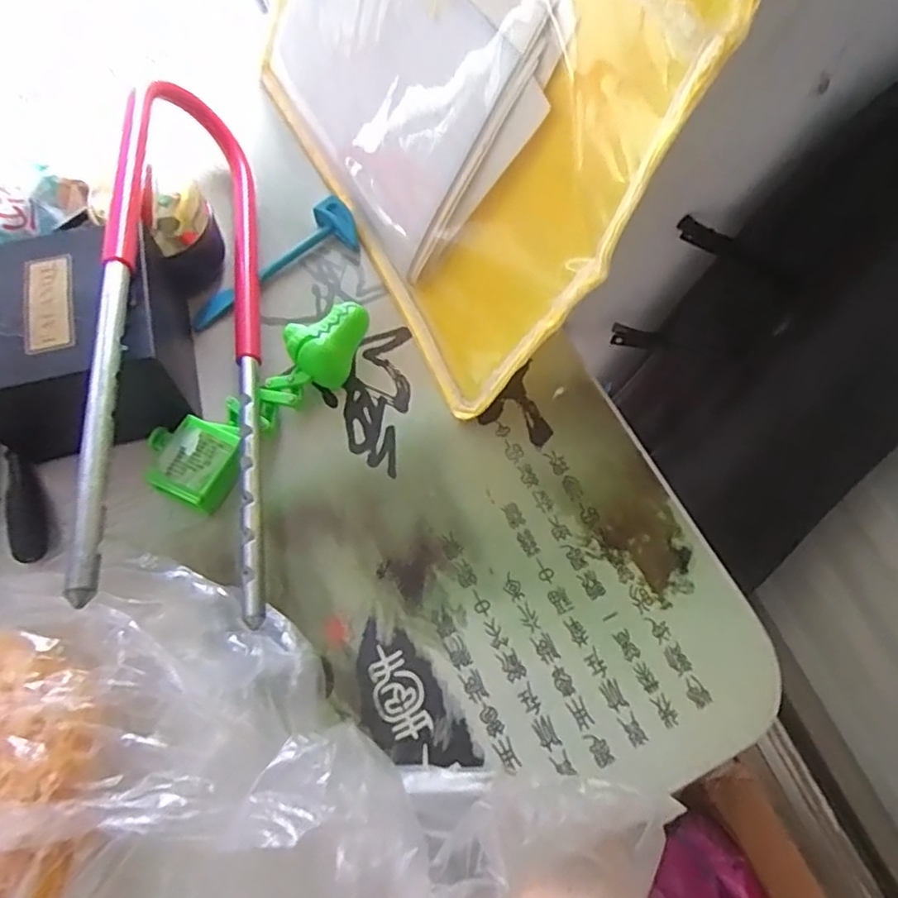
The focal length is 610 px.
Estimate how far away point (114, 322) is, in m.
0.309
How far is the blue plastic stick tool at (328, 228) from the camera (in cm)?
37.5
